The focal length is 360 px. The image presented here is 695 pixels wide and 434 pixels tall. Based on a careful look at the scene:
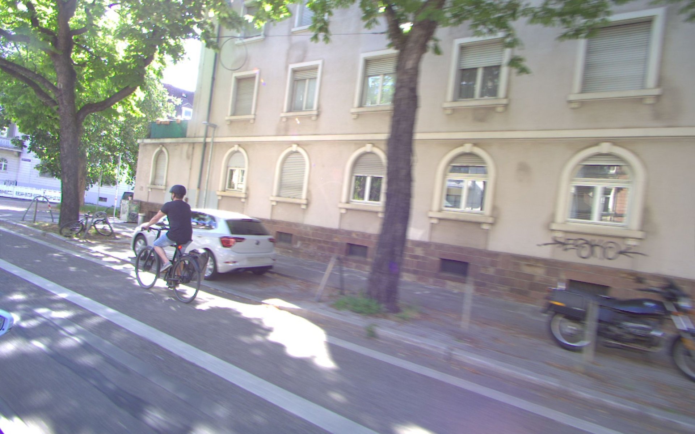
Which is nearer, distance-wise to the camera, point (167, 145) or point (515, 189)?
point (515, 189)

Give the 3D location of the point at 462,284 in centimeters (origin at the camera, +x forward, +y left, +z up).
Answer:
(950, -302, -148)

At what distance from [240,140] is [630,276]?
13.0 m

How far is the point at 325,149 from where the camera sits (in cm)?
1218

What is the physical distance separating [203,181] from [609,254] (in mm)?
14409

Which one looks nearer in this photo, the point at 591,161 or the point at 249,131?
the point at 591,161

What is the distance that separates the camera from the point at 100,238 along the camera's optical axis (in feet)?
39.4

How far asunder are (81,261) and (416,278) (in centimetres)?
826

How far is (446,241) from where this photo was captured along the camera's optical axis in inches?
390

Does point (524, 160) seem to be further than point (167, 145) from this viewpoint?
No

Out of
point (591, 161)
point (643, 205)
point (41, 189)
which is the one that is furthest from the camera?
point (41, 189)

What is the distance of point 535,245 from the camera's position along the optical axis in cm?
878

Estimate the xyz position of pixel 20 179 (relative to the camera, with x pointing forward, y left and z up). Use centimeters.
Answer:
(3678, 3387, 464)

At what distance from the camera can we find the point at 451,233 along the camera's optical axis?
9833mm

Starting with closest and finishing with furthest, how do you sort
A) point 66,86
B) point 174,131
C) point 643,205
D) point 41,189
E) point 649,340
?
point 649,340 < point 643,205 < point 66,86 < point 174,131 < point 41,189

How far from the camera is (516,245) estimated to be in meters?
8.97

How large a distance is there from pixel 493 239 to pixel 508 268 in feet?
2.55

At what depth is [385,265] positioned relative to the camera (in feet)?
19.5

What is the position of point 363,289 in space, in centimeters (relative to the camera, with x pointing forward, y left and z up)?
(826, -35, -141)

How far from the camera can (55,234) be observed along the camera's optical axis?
11.2 m

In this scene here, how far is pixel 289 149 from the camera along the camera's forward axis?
13.0 meters

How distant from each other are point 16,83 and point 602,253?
21.3 m

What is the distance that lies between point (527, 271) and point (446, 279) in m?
2.01
